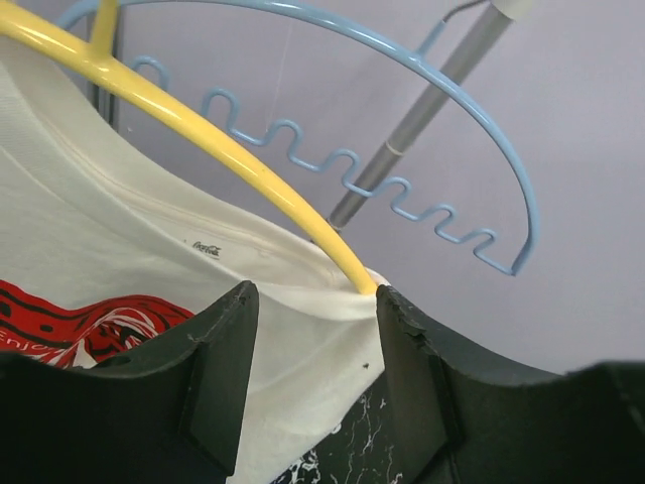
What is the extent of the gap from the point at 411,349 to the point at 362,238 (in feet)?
1.675

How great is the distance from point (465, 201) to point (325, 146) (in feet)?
0.640

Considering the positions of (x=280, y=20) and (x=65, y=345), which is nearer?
(x=65, y=345)

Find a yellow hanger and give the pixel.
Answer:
(202, 131)

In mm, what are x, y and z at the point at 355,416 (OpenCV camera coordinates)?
(49, 266, 608)

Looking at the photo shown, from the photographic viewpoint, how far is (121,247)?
0.160 meters

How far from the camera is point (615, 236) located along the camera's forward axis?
0.465 m

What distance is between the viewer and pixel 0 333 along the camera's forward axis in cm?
22.3

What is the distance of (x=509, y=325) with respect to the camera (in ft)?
2.003

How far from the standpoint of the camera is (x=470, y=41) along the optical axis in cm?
28.4

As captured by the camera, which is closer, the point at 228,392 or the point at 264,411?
the point at 228,392

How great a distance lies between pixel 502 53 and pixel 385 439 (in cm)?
54.6

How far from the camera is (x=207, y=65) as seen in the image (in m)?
0.506

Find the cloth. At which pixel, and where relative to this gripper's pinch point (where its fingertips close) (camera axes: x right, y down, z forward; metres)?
(120,242), offset (-0.081, -0.021, 0.009)

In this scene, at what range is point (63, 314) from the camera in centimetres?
21.1

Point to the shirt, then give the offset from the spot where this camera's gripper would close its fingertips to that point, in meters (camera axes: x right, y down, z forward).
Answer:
(328,315), offset (0.004, 0.014, 0.040)

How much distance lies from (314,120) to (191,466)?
47.0 centimetres

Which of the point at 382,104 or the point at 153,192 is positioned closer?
the point at 153,192

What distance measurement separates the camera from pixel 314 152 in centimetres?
53.2

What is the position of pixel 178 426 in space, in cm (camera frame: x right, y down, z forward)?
(-2.6, 3.2, 6.9)
